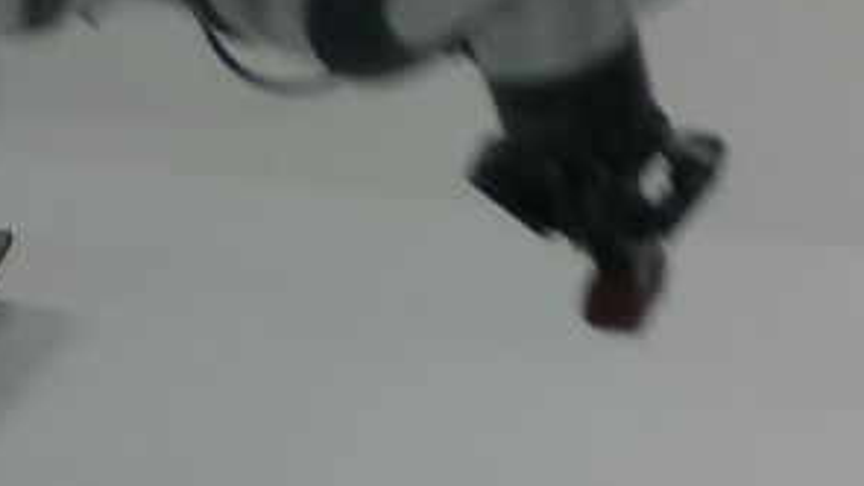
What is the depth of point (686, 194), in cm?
86.2
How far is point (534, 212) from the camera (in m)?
0.914
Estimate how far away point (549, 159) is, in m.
0.874
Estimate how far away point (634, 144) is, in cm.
85.3
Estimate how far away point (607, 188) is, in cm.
87.3
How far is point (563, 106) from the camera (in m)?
0.818
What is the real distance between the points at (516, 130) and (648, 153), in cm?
6.6
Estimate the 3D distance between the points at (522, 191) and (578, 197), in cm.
3.4
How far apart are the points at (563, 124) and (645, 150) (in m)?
0.054
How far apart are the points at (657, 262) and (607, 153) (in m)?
0.091
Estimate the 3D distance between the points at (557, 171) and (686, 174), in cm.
6.1
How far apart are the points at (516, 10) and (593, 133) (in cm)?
8.5
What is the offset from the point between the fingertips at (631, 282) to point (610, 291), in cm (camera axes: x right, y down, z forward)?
-1.2, 0.5, -0.5
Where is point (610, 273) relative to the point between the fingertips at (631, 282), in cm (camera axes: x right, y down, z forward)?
-1.4, -0.5, -1.4
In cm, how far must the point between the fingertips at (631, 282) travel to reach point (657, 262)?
2.4
